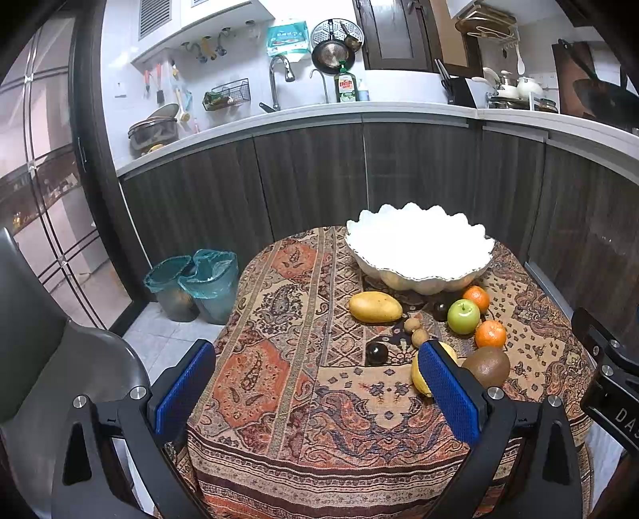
how far and which way, in camera directions (left/right, up/down, forward/back), is the white scalloped bowl at (411, 247) from the mango at (369, 307)? Give it in mm.
127 mm to the right, 99 mm up, 160 mm forward
In the picture, is the teal bin at (211, 285) further left or further right than the mango?
Left
How does the kiwi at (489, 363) compare with the mango in distance from the camera? Answer closer or farther.
Closer
Is the mango too wide for the robot's fingers, which open to 20 mm?
Yes
Using the teal bin at (211, 285) as the origin, is the kiwi up or down along the image's vertical axis?
Down
